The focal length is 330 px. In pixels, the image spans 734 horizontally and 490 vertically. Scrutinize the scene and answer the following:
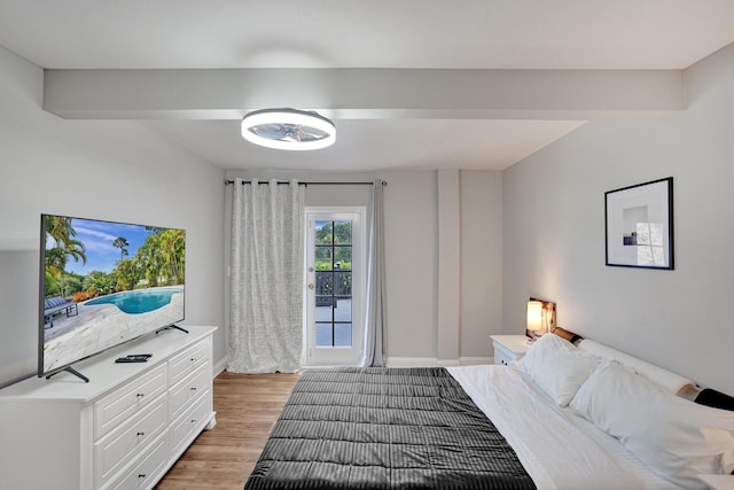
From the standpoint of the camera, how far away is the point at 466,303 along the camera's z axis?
423 centimetres

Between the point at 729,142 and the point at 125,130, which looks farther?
the point at 125,130

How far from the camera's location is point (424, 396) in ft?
7.16

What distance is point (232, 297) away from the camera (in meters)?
4.16

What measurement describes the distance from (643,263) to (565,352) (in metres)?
0.75

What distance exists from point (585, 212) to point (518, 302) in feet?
4.78

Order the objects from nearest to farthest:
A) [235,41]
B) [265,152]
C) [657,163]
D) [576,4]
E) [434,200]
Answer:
[576,4] → [235,41] → [657,163] → [265,152] → [434,200]

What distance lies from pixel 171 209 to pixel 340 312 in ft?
7.45

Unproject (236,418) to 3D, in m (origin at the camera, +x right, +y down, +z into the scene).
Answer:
(-1.18, 1.57, 3.04)

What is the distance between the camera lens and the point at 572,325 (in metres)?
2.80

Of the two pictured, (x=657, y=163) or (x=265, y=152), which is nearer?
(x=657, y=163)

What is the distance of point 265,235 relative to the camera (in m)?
4.20

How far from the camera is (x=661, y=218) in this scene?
198cm

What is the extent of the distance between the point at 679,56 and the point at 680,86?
0.19m

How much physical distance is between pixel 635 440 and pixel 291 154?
344 cm

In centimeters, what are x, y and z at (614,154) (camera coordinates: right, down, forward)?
(173, -63, 233)

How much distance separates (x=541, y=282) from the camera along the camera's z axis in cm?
330

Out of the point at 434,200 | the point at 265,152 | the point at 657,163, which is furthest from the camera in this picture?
the point at 434,200

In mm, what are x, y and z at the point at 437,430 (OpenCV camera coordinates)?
(374, 986, 1774)

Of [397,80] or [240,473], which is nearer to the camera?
[397,80]

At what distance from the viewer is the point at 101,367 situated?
195 cm

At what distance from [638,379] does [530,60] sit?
1.79 meters

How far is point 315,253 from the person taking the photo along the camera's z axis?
14.3 ft
